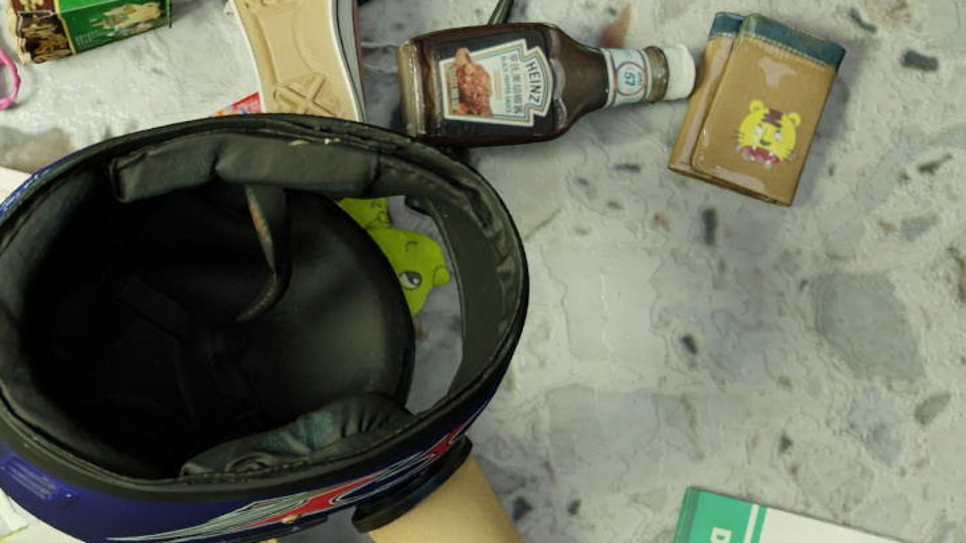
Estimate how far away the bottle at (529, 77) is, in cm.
80.7
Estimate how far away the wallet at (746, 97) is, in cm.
82.3
